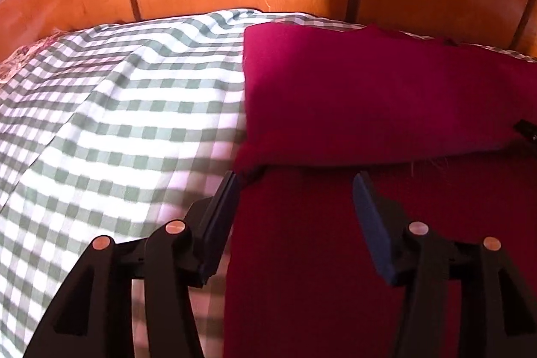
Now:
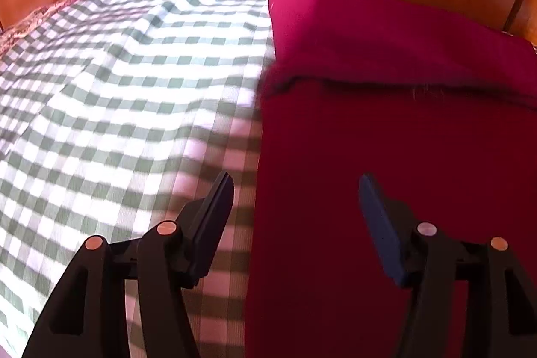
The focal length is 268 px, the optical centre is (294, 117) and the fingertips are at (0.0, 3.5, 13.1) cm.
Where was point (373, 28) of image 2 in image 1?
[364, 85]
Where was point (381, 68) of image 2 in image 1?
[371, 143]
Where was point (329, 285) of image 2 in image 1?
out of view
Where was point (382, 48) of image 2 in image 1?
[374, 113]
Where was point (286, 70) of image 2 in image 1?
[257, 157]
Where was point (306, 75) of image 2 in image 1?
[281, 161]
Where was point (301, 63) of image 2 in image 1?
[273, 147]
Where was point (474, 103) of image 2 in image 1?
[481, 166]
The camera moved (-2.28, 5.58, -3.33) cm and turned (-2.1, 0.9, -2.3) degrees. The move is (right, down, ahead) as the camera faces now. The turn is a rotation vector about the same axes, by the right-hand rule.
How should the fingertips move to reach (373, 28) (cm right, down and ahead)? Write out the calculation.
In image 1: (364, 85)
Lens distortion: too large to triangulate
Estimated depth ~ 24.3 cm
Right of the camera ~ 7.7 cm
Down from the camera ~ -8.7 cm
Offset = (right, down, depth) - fingertips = (7.7, -8.7, 24.3) - (0.0, 3.5, 13.1) = (7.7, -12.2, 11.2) cm
Is that point where the fingertips would close? no
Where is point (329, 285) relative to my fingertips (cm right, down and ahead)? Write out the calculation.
In image 1: out of view, so can't triangulate
Estimated depth ~ 11.9 cm
Right of the camera ~ 1.8 cm
Down from the camera ~ 8.7 cm
Offset = (right, down, depth) - fingertips = (1.8, 8.7, 11.9) - (0.0, 3.5, 13.1) = (1.8, 5.2, -1.2) cm
Is that point where the fingertips would close? no
